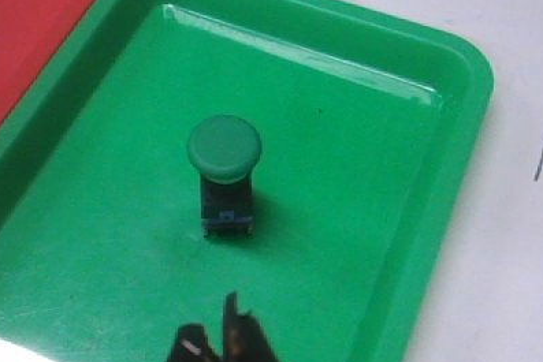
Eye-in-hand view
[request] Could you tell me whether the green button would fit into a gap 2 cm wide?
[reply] No.
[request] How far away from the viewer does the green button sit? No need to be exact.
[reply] 34 cm, roughly.
